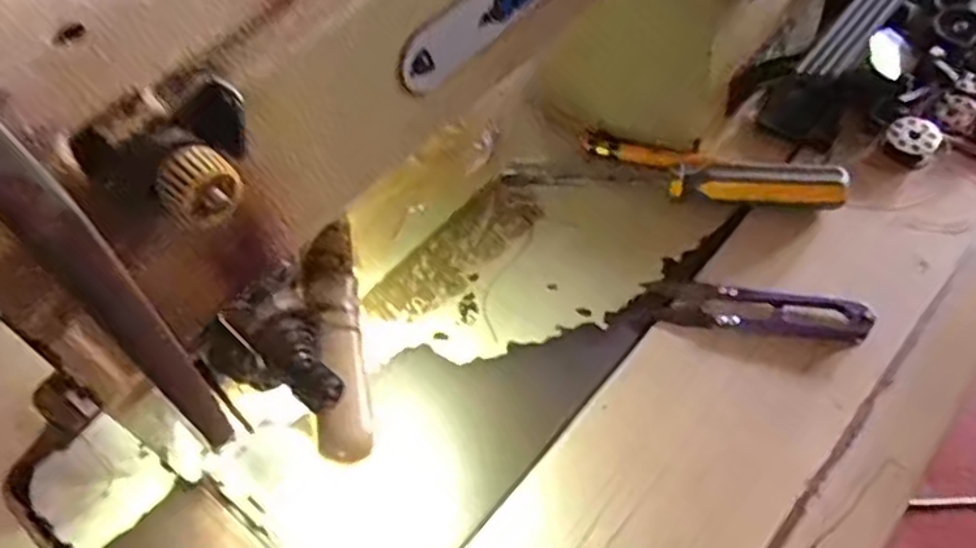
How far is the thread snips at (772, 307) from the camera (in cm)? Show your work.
Endpoints: (645, 294), (876, 319)
Physical size ≈ 10.8 cm
Size in the image = sqrt((876 - 645)^2 + (319 - 294)^2) = 232 px
Focal length ≈ 790 px
Depth = focal length * physical size / size in the image = 790 * 10.8 / 232 = 36.8 cm
